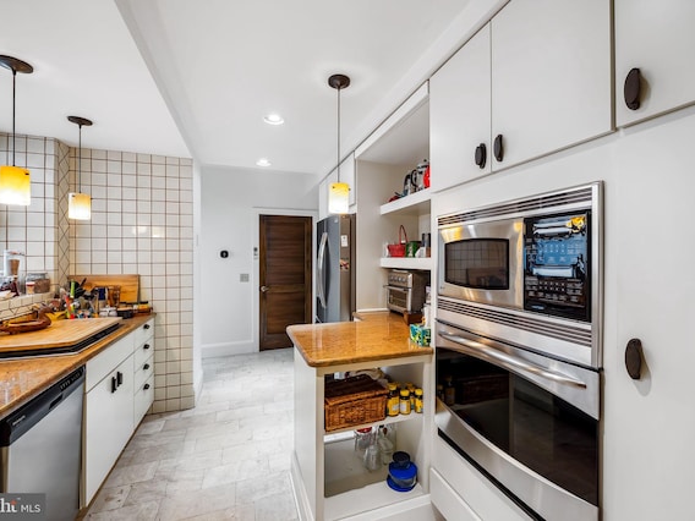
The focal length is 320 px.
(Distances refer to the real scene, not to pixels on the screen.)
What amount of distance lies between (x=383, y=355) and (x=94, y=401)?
1.62 m

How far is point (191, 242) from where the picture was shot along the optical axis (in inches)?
117

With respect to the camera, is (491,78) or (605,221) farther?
(491,78)

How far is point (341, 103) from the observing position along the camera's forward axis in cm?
207

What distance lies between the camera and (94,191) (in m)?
2.71

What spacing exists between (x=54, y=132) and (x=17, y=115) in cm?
29

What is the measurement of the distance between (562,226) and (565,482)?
77 cm

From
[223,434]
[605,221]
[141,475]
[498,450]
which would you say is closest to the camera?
[605,221]

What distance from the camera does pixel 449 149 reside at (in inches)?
56.7

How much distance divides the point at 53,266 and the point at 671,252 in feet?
11.3

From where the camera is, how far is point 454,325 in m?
1.44

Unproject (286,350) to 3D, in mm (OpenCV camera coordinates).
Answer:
(-901, 1342, 4718)

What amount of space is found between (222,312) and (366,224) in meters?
2.89

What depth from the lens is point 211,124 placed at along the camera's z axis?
243 centimetres

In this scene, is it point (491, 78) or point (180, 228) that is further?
point (180, 228)

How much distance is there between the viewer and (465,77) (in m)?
1.33

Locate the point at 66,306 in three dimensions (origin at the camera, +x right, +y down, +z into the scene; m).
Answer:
(-2.08, 0.34, 2.37)

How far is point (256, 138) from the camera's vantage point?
2.72 m

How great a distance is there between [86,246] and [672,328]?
3.58 meters

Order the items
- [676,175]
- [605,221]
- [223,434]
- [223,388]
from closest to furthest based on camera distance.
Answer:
[676,175]
[605,221]
[223,434]
[223,388]

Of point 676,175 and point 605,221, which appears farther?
point 605,221

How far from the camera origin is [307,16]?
4.37 ft

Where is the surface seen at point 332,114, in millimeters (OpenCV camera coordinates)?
(-107, -1035, 2235)
